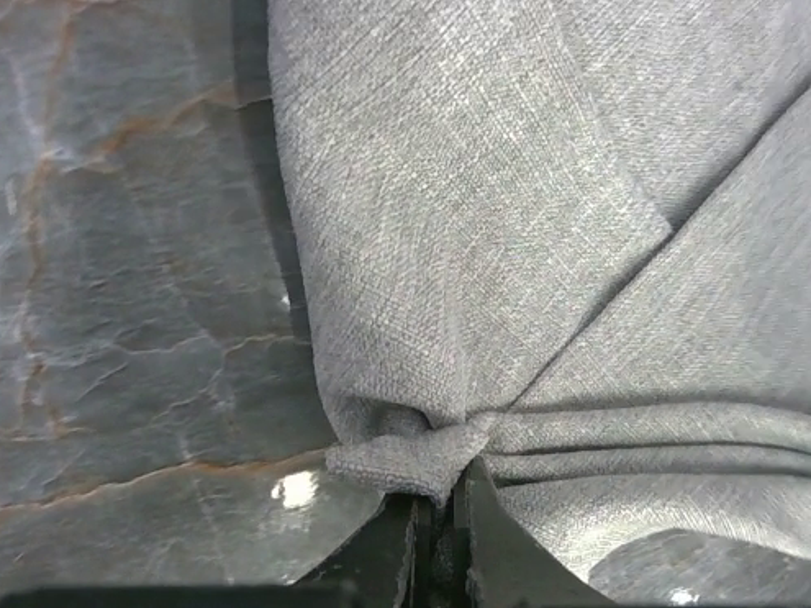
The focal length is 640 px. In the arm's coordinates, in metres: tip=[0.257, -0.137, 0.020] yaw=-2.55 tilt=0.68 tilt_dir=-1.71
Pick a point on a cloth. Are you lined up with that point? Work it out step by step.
Cloth: pixel (631, 249)
Where the gripper would land, going straight down: (425, 453)
Error right in the picture ≈ 0.060 m
Error up in the picture ≈ 0.044 m
Picture right, in the arm's axes = (cos(yaw), sin(yaw)) = (cos(-2.55), sin(-2.55)) = (-0.830, -0.558)
Picture up, in the arm's axes = (-sin(yaw), cos(yaw)) = (0.558, -0.830)
Move = error right × picture right + error up × picture up = 0.060 × (-0.830, -0.558) + 0.044 × (0.558, -0.830) = (-0.025, -0.070) m
New position = tip + move = (0.257, -0.137) + (-0.025, -0.070) = (0.232, -0.207) m
Distance to move = √((-0.025)² + (-0.070)²) = 0.074 m
Lined up (within 0.02 m)? 0.074 ≥ 0.02, so no
